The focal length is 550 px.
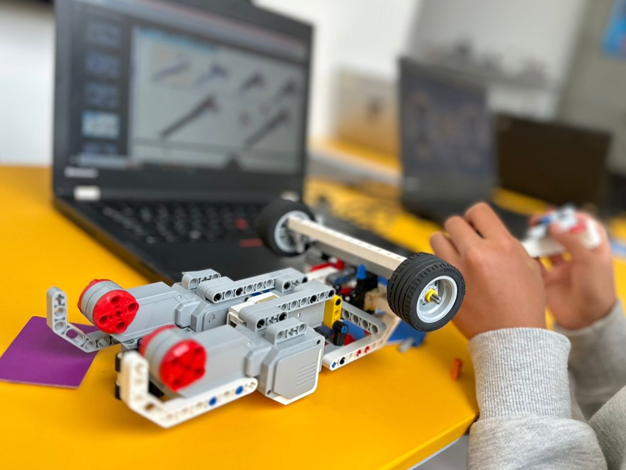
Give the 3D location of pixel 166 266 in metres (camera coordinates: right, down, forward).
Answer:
(-0.15, 0.03, 0.55)

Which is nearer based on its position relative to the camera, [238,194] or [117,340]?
[117,340]

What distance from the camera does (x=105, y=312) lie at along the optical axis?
355mm

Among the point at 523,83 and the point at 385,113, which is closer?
the point at 385,113

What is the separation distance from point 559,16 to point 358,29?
1109 mm

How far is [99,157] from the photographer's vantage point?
2.38 ft

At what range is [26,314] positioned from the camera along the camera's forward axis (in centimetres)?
45

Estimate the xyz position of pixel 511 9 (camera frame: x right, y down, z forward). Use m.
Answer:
(0.83, -0.93, 2.26)

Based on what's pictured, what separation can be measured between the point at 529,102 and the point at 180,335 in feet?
7.04

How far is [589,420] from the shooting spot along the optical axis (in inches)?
19.6

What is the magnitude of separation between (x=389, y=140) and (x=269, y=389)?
4.34ft

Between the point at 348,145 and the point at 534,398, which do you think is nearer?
the point at 534,398

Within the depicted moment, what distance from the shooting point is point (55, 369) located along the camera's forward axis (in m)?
0.39

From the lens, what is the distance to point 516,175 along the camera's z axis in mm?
1444

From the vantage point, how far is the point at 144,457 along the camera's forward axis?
1.07 ft

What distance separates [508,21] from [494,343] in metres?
2.14

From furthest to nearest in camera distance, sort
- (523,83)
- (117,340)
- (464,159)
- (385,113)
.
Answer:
(523,83) → (385,113) → (464,159) → (117,340)

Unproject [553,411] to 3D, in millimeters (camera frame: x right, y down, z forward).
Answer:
(196, 144, 441)

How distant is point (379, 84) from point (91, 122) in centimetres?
106

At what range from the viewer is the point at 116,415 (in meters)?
0.36

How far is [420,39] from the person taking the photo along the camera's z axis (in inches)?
82.4

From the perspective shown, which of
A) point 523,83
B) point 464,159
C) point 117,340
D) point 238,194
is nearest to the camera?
point 117,340

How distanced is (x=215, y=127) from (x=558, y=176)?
917 millimetres
